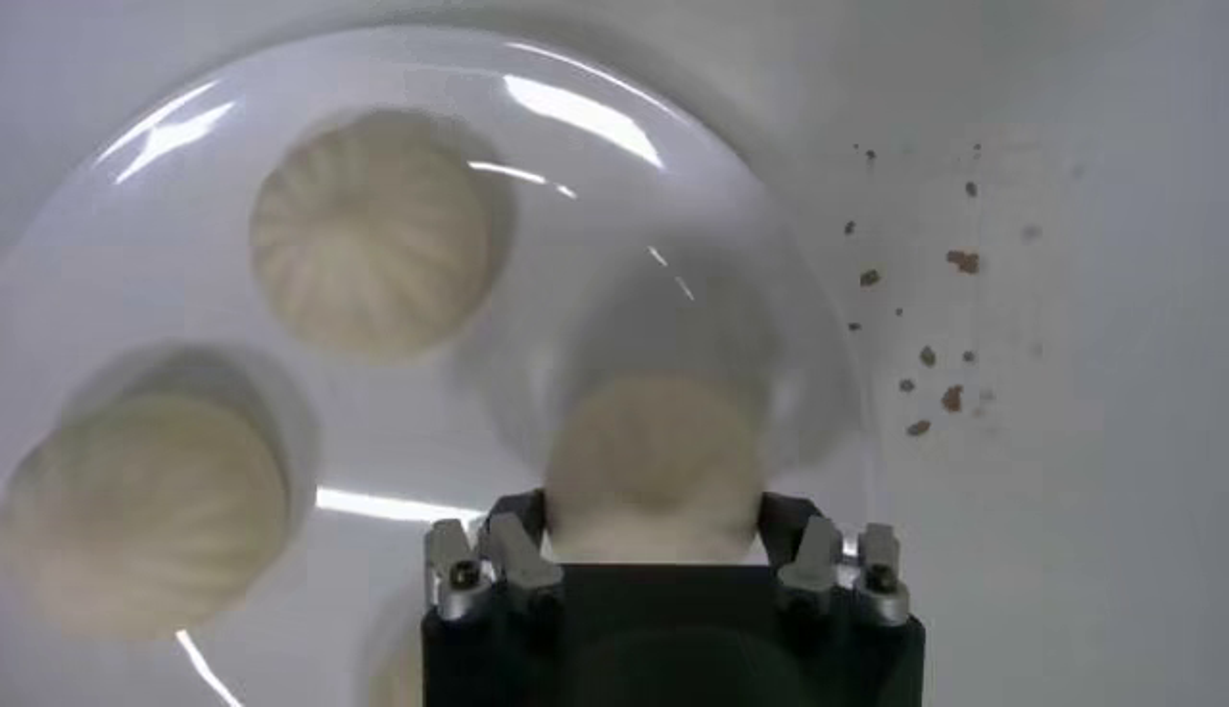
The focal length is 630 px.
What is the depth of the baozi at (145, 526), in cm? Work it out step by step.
Real size: about 7.5 cm
Edges: (96, 414), (189, 625)
Size in pixels = sqrt((189 - 96)^2 + (625 - 414)^2) = 231 px
Depth = focal length * real size / size in pixels = 630 * 7.5 / 231 = 20.5 cm
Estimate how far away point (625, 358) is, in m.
0.246
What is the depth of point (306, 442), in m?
0.239
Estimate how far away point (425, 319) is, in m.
0.209
